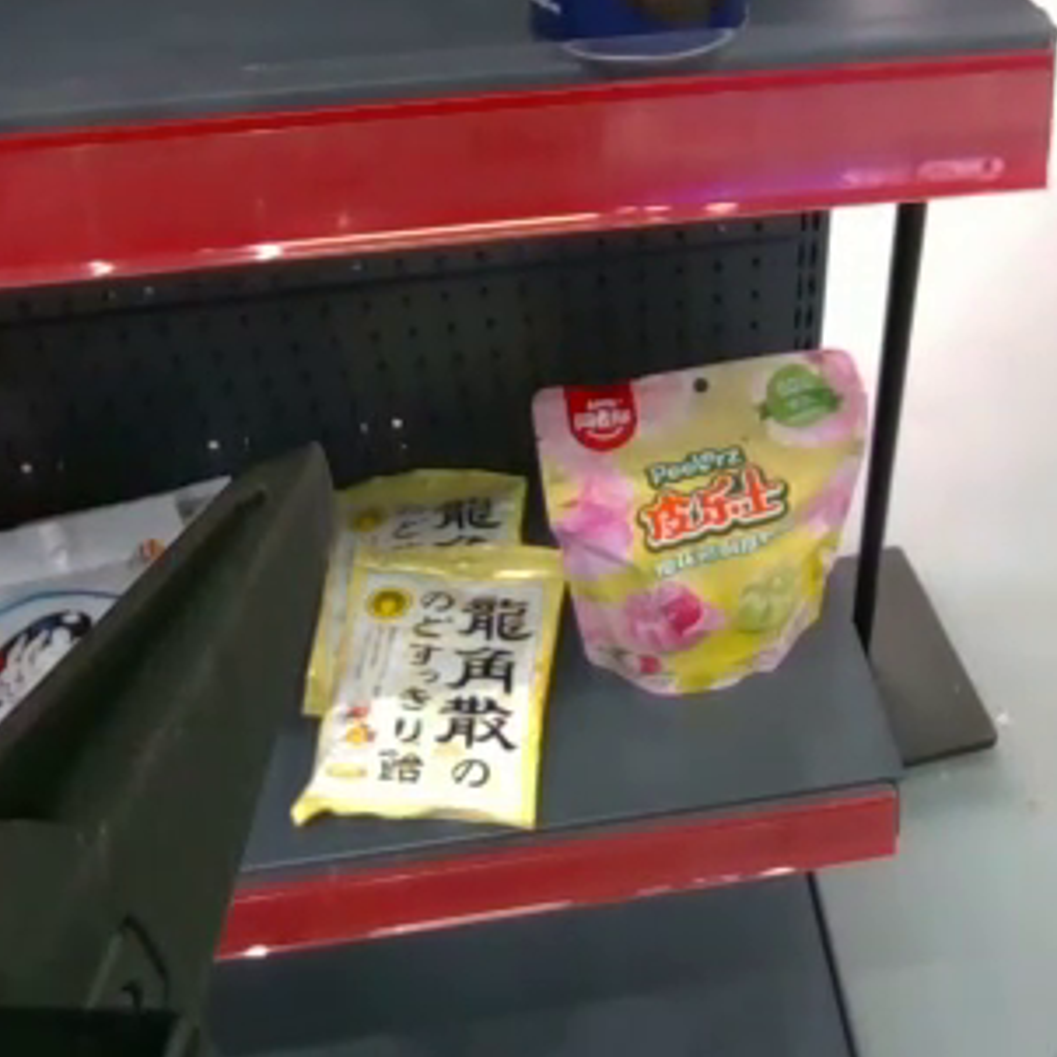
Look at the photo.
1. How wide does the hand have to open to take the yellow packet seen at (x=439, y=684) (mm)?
roughly 120 millimeters
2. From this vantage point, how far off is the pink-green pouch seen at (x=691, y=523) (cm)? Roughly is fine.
Looks like 62 centimeters.
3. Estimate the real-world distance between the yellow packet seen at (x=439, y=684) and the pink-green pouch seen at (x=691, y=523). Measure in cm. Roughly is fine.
Around 18 centimeters.
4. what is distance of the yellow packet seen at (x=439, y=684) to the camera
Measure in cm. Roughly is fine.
Maybe 67 centimeters.
